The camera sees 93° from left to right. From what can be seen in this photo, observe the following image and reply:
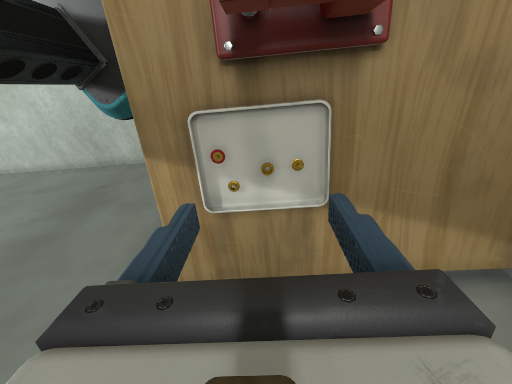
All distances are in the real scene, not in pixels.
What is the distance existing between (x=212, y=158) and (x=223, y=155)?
0.013m

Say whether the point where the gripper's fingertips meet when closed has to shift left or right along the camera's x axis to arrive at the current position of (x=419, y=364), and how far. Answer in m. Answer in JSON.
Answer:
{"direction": "right", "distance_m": 0.028}

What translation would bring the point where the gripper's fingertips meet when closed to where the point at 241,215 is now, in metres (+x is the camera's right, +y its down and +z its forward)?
(-0.023, 0.017, 0.153)

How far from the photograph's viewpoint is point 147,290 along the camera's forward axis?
0.074m

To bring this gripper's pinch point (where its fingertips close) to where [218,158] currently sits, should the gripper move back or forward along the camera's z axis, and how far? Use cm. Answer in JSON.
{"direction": "forward", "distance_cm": 11.0}

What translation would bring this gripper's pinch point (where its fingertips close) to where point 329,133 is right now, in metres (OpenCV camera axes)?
(0.073, -0.075, 0.094)

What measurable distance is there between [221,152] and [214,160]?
1.3 centimetres

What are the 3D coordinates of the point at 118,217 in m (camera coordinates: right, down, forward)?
(-0.356, 0.066, 0.634)

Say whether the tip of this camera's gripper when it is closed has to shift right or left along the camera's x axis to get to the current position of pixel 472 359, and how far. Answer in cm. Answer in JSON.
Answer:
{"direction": "right", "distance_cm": 3.9}

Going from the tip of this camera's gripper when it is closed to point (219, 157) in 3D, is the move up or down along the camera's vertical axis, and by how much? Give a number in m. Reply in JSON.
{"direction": "up", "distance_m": 0.052}

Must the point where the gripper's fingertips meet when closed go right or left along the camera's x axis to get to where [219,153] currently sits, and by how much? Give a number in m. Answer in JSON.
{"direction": "left", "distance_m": 0.045}

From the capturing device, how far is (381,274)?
7.2 centimetres

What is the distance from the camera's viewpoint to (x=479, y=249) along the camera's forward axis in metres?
0.324

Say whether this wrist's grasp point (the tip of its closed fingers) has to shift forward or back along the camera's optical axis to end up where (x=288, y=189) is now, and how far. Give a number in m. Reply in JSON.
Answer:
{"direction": "forward", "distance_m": 0.132}

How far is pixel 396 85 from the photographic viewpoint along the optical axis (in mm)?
250

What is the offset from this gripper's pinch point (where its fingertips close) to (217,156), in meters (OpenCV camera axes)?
(-0.047, -0.053, 0.110)

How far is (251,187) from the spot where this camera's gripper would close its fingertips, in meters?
0.134

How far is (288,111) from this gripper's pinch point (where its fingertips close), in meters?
0.141

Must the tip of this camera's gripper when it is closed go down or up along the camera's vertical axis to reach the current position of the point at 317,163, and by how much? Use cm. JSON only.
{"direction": "up", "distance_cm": 4.6}

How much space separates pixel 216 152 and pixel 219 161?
1.1 centimetres
